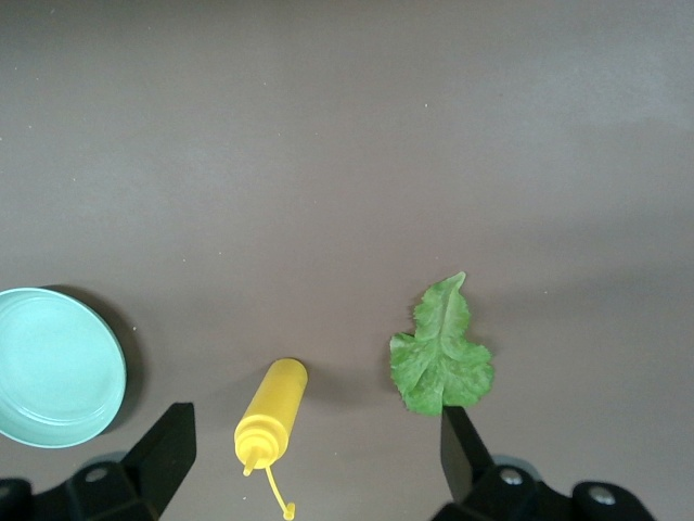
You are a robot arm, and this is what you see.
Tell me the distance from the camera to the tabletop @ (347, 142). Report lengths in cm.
About 44.8 centimetres.
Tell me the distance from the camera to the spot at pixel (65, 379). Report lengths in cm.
About 50.6 centimetres.
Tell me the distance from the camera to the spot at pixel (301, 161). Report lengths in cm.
About 45.3 centimetres.
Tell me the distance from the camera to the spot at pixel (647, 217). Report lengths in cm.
About 44.8 centimetres.
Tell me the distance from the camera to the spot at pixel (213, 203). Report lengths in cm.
About 46.5 centimetres.
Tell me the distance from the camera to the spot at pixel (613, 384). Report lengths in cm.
About 48.4 centimetres.
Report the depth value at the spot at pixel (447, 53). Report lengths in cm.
About 42.8 centimetres.
